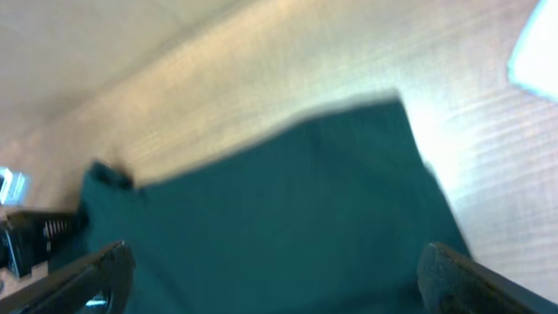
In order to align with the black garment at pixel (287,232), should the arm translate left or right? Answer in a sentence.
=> In this image, the black garment at pixel (287,232) sits on the gripper's right.
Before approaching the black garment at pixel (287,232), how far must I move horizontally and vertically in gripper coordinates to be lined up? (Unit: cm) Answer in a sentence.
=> To center the black garment at pixel (287,232) on the tool axis, the gripper moves 1.3 cm right and 15.9 cm down.
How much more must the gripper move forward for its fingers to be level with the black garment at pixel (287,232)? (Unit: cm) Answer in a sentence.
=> Along the tool axis, the black garment at pixel (287,232) sits beyond the tool tip by 19.9 cm.
